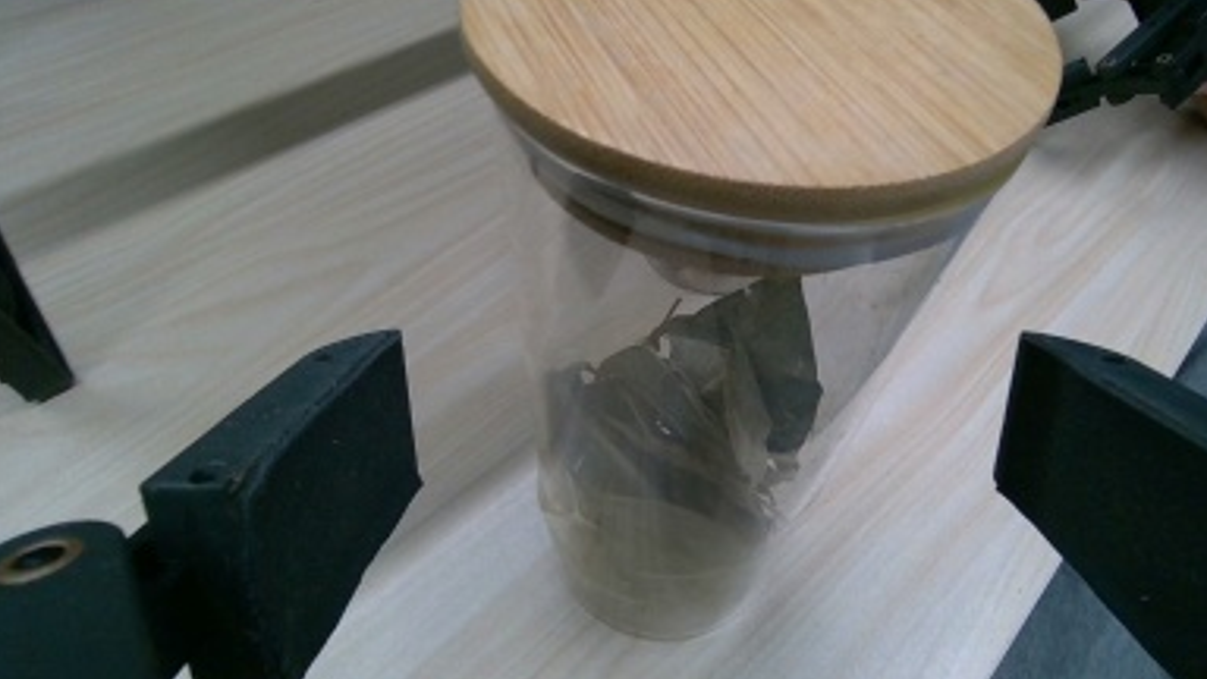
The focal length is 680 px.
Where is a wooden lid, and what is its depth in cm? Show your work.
Location: (771, 86)
Edges: (485, 86), (1057, 86)
Span in pixels = 1057 - 485 = 572 px
True span ≈ 5.6 cm
Distance = focal length * true span / span in pixels = 680 * 5.6 / 572 = 6.7 cm
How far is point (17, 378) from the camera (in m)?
0.205
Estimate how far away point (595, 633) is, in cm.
18.5
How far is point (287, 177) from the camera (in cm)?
28.7
